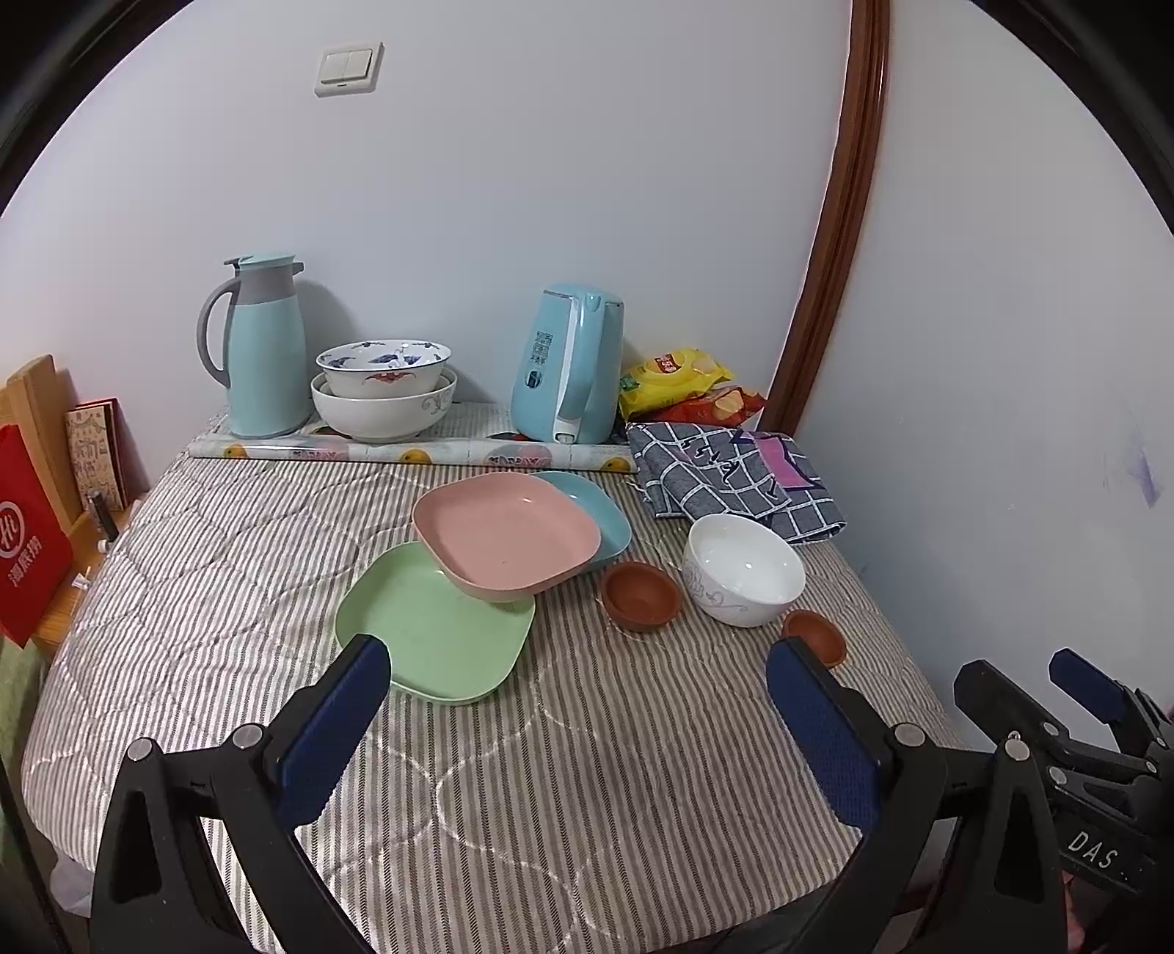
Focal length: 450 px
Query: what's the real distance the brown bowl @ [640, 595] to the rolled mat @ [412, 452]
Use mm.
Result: They're about 308 millimeters apart.
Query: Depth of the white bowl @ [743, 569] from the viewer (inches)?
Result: It's about 17.1 inches away.
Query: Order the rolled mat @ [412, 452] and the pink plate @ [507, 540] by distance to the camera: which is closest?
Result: Closer: the pink plate
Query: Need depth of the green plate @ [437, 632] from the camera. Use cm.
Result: About 33.6 centimeters.
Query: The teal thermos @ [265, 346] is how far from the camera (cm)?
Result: It's roughly 43.5 centimeters from the lens.
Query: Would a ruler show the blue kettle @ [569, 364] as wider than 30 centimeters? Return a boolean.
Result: False
